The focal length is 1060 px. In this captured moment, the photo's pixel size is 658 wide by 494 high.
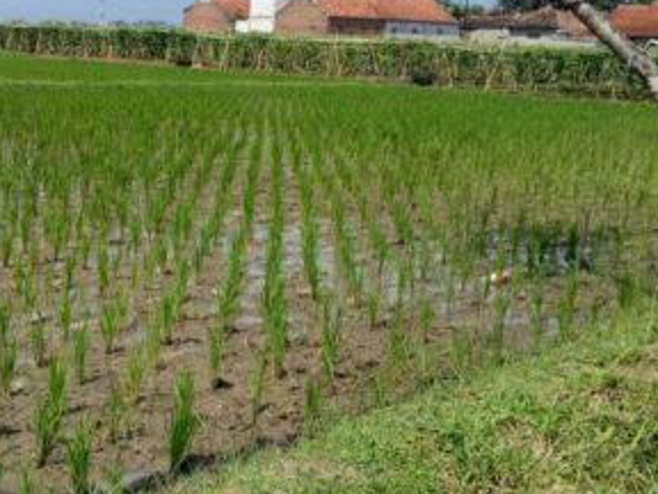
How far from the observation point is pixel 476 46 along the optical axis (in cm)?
3253

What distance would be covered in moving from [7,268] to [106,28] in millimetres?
39128

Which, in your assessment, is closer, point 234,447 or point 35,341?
point 234,447

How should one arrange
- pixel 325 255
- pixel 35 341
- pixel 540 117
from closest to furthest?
pixel 35 341
pixel 325 255
pixel 540 117

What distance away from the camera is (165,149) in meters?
12.8

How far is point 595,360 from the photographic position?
186 inches

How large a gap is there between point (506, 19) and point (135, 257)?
205 ft

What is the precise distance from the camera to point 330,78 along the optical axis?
34.2 metres

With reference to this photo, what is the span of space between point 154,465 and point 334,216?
4979 millimetres

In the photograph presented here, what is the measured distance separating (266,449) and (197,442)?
11.4 inches

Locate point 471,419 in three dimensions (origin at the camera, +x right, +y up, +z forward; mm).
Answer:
(494, -606, 3832)

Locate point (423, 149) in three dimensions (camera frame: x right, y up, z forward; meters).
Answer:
(1.17, 1.23, 13.51)

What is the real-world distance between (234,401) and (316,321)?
58.7 inches

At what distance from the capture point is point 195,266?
7097 millimetres

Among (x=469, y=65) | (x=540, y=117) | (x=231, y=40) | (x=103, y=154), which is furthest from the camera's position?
(x=231, y=40)

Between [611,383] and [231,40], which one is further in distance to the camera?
[231,40]

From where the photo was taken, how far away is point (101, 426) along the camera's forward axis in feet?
14.4

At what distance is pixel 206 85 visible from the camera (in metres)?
26.0

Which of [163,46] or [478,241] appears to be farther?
[163,46]

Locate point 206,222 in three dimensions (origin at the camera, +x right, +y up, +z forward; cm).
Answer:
(-98, 19, 835)

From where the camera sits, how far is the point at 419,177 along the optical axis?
38.4ft

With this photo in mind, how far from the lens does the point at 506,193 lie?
11.3 metres

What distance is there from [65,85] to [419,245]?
49.5 feet
